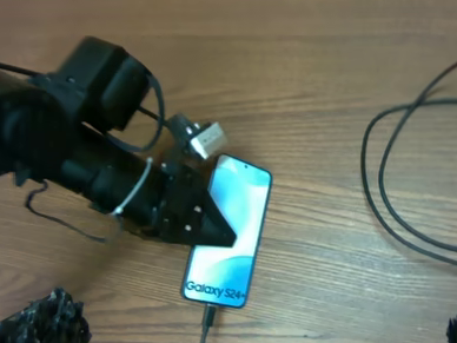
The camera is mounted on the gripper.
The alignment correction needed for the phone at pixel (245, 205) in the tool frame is 3.5 centimetres left and 14.4 centimetres down.
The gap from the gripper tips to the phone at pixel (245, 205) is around 34.5 centimetres.
